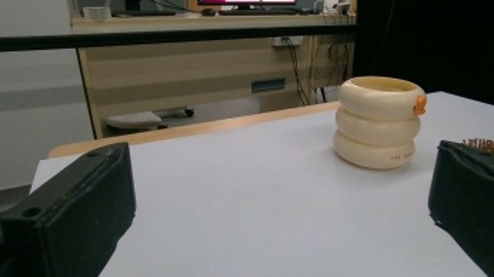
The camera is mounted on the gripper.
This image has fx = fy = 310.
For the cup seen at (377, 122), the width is 3.8 inches.
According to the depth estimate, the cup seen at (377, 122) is 14.2 inches from the camera.
